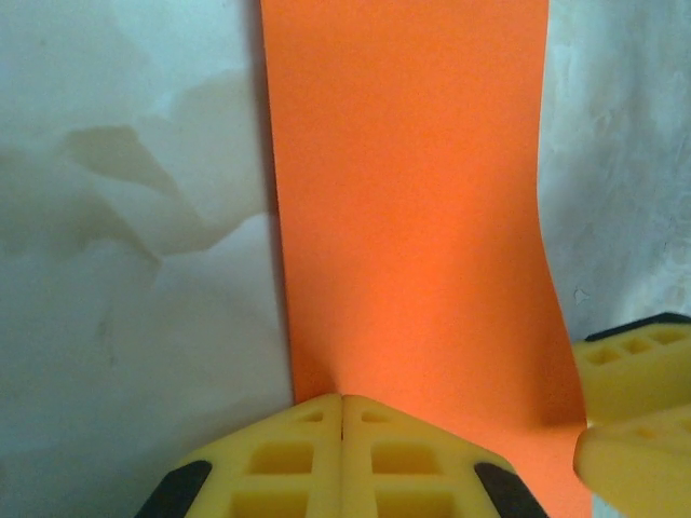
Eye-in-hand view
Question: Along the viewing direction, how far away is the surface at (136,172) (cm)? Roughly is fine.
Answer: 6cm

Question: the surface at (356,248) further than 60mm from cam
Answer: yes

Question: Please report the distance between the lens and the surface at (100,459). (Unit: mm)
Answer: 65mm

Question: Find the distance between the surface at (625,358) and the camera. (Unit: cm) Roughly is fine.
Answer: 14cm

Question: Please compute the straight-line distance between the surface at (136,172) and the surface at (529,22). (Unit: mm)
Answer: 112mm

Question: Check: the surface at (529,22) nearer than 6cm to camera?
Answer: no

